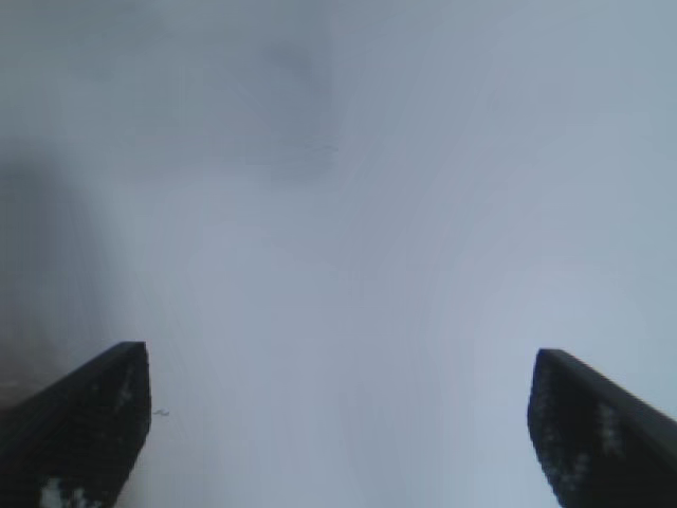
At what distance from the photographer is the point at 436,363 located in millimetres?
278

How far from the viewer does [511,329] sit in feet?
0.90

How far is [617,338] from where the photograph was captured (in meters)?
0.28

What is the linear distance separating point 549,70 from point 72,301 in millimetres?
254

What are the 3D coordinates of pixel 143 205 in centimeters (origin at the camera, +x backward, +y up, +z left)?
(-26.9, 2.0, 10.2)

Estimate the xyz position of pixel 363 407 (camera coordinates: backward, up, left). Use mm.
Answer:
(-281, -83, -7)

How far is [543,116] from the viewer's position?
263 mm

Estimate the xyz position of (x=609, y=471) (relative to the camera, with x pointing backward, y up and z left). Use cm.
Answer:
(-9.3, -3.8, -4.4)

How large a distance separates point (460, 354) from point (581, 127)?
0.12m

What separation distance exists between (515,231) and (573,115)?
0.200ft

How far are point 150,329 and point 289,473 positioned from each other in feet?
0.34

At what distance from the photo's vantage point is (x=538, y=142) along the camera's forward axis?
26.4 cm

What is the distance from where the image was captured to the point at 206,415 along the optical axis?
0.28 metres

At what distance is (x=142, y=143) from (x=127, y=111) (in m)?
0.02

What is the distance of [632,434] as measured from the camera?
87mm

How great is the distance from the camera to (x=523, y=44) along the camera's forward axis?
25.8 centimetres

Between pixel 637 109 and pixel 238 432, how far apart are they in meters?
0.25

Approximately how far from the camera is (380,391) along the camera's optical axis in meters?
0.28
